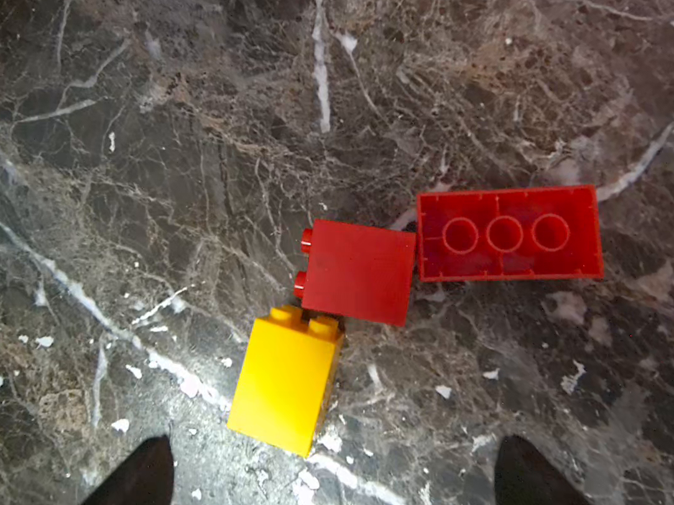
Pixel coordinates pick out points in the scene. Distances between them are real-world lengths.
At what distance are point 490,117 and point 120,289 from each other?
0.19 metres

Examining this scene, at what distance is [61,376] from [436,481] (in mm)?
175

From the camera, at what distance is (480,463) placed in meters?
0.18

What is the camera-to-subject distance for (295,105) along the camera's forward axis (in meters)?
0.19

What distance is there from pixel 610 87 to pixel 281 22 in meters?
0.15

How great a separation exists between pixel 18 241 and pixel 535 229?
23.9 cm

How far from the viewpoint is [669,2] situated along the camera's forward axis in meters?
0.17

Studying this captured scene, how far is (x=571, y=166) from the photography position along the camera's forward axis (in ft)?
0.58

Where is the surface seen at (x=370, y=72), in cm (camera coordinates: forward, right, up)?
(18.8, 1.5, 7.8)

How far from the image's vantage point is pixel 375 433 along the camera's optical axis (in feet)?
0.59

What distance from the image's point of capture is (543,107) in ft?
0.58

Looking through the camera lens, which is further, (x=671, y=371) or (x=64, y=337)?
(x=64, y=337)

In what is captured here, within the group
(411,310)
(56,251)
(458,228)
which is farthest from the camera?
(56,251)

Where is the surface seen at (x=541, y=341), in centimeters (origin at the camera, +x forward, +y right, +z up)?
(17.5, 8.3, -3.3)

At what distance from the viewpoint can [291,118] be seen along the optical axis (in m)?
0.19

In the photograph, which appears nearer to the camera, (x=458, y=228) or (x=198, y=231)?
(x=458, y=228)

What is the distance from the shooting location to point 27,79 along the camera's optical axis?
0.694ft

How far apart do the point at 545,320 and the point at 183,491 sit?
6.67 inches

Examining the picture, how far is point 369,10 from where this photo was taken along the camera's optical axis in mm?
190

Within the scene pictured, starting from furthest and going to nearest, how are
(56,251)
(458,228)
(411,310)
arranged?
1. (56,251)
2. (411,310)
3. (458,228)

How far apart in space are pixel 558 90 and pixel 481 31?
0.04 meters

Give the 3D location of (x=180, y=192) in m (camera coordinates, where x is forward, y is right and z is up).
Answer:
(0.198, -0.075, 0.027)
